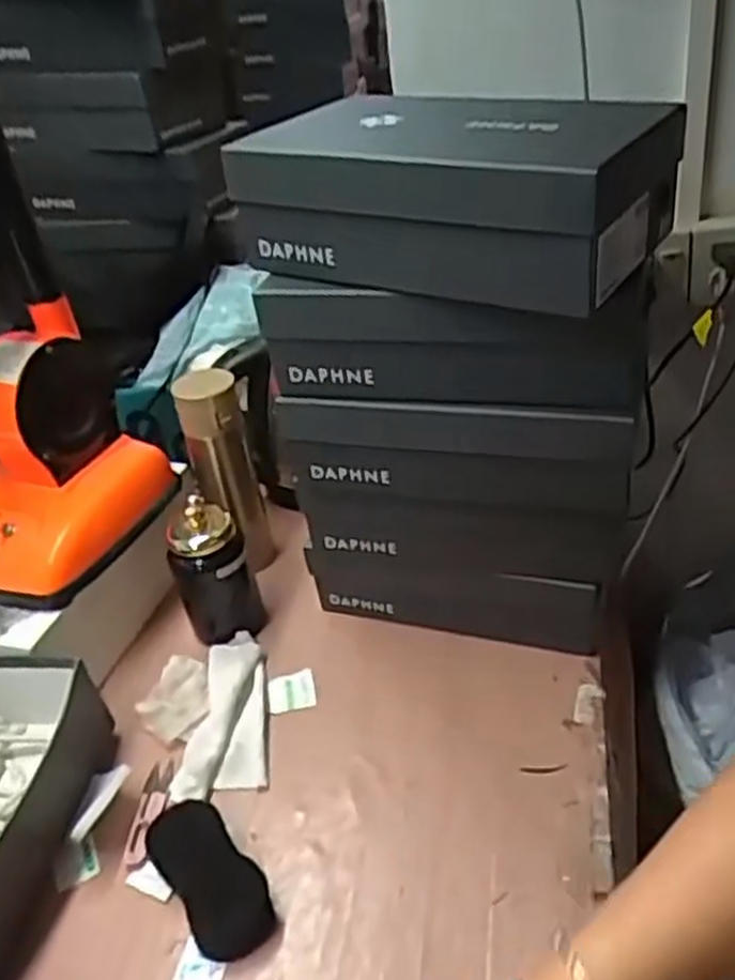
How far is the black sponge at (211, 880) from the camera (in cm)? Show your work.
Opposite edges: (173, 804), (253, 952)
Actual size ≈ 13.3 cm
Size in the image = √((253 − 173)² + (952 − 804)²) = 168 px
Focal length ≈ 850 px
Distance = focal length × actual size ÷ size in the image = 850 × 13.3 ÷ 168 = 67.3 cm
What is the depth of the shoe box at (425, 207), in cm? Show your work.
Opposite edges: (226, 189), (674, 201)
Actual size ≈ 34.7 cm
Size in the image = √((674 − 226)² + (201 − 189)²) = 448 px
Distance = focal length × actual size ÷ size in the image = 850 × 34.7 ÷ 448 = 65.8 cm
